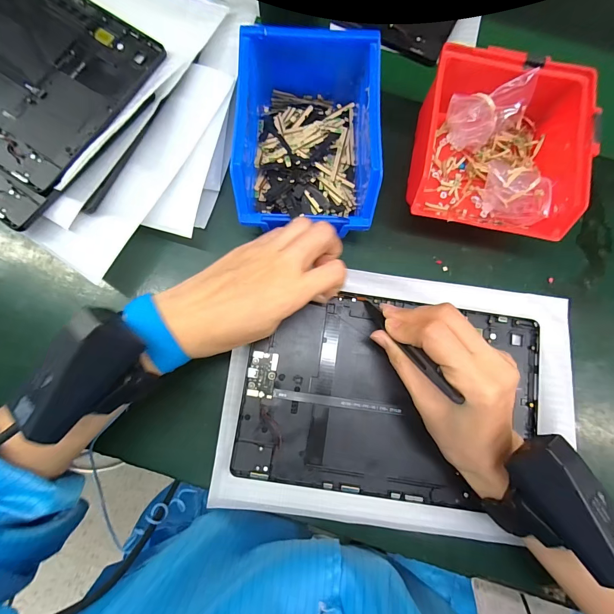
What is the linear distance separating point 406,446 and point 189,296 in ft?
0.666

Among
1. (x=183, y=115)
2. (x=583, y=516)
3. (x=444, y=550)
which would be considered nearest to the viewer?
(x=583, y=516)

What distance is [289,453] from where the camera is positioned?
0.857ft

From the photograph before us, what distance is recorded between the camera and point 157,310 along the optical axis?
0.216 meters

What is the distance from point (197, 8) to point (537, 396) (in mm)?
429

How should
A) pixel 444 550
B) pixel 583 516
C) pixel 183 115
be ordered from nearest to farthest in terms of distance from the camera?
pixel 583 516 < pixel 444 550 < pixel 183 115

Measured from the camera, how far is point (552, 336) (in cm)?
28.0

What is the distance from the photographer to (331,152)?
28.6 centimetres

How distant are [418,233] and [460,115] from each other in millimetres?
102

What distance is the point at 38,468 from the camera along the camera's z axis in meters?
0.199

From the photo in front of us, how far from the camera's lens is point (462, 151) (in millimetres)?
308

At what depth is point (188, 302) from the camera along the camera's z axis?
22.0 cm

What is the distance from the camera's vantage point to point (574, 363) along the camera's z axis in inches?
10.89

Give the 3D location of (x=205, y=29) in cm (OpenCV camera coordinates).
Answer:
(-8.7, -23.6, 28.1)

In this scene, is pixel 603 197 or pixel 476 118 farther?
pixel 603 197

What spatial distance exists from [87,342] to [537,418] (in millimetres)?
319

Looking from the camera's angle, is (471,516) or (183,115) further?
(183,115)

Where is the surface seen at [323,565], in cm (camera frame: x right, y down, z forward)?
(1.0, 16.0, 20.6)

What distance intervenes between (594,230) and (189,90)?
1.256ft

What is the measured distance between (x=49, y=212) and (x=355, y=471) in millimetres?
313

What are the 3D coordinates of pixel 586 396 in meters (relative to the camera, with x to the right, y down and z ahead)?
(0.235, 0.076, 0.278)

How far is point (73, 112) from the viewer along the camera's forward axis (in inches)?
10.42

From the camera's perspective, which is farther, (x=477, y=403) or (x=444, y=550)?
(x=444, y=550)
